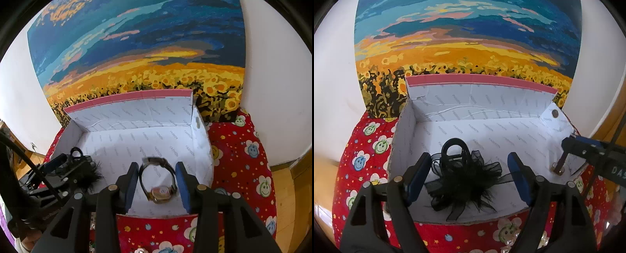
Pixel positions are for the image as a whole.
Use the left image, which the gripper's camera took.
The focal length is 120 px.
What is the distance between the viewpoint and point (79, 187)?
0.160 meters

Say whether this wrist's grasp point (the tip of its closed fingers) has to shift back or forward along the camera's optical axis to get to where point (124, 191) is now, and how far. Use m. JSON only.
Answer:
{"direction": "back", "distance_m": 0.054}

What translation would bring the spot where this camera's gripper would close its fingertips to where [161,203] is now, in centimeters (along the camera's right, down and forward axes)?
(0.6, 5.7, 1.5)

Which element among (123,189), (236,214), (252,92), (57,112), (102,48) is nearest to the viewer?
(236,214)

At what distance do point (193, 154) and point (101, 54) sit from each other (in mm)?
231

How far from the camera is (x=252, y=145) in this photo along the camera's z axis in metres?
0.169

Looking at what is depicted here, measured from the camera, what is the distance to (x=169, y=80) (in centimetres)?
18.1

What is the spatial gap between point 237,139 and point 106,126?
0.899ft

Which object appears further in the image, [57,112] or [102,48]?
[57,112]

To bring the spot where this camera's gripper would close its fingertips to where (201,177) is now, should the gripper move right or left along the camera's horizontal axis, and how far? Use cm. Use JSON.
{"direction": "right", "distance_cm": 5.9}

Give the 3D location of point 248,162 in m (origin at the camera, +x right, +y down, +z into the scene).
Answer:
(0.152, 0.046, 0.153)

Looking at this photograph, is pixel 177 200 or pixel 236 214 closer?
pixel 236 214

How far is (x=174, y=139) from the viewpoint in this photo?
0.691 ft

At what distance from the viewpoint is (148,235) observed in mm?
118

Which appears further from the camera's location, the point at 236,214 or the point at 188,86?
the point at 188,86

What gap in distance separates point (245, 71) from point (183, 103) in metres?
0.168

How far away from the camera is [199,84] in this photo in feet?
0.579

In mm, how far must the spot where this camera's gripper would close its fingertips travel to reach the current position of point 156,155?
66

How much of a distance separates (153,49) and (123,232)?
274mm

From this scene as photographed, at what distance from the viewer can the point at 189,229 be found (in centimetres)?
11.5

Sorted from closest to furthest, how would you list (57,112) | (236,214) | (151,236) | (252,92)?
(236,214) → (151,236) → (252,92) → (57,112)

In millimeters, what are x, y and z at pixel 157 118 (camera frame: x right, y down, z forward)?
(1, -31, 220)

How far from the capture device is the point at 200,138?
0.557ft

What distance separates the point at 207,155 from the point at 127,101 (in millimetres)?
146

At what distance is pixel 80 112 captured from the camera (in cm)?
21.8

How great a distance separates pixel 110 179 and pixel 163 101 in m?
0.155

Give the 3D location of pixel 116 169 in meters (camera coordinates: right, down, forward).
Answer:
(-0.069, 0.059, 0.191)
